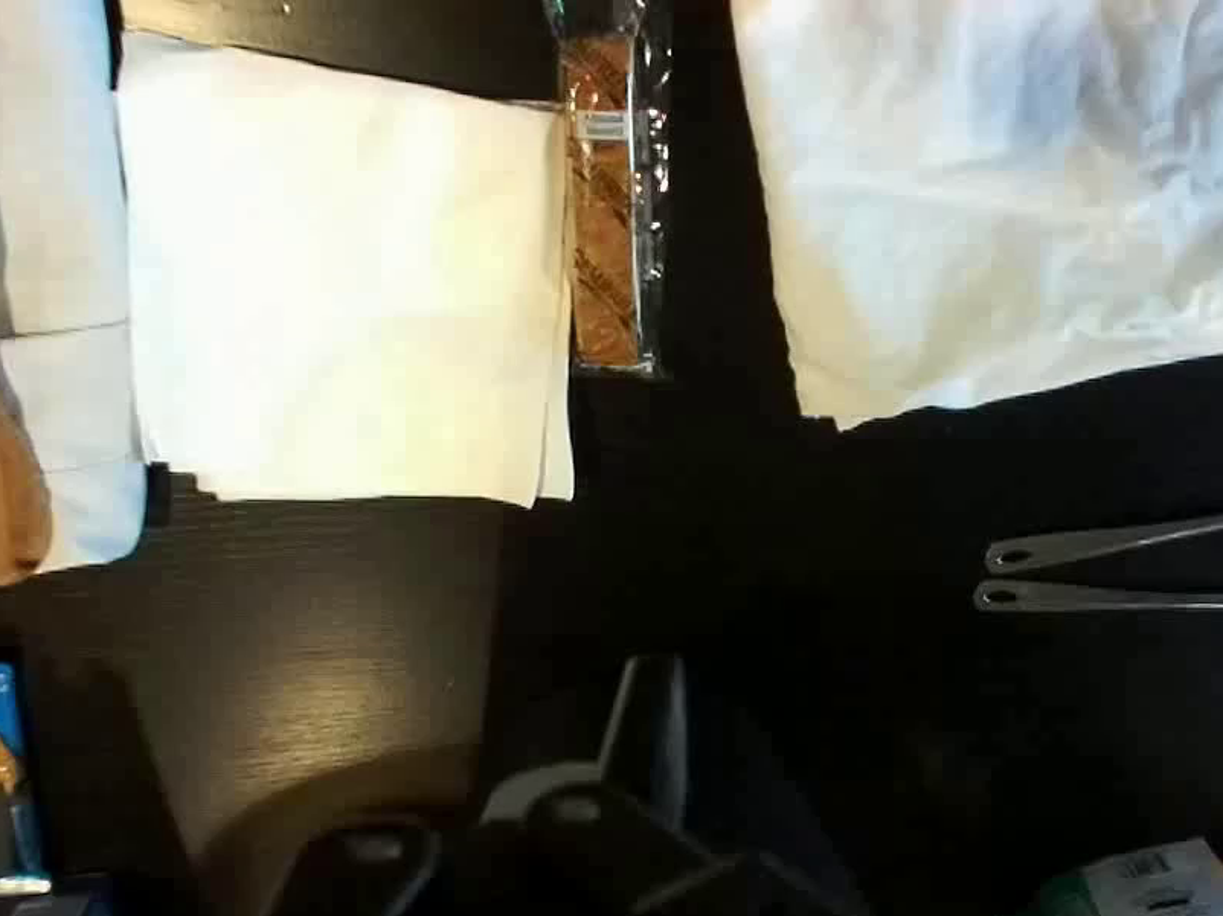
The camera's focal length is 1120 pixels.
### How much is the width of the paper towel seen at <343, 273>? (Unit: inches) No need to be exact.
About 7 inches.

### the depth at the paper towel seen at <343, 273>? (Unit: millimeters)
The camera is 454 millimeters from the paper towel seen at <343, 273>.

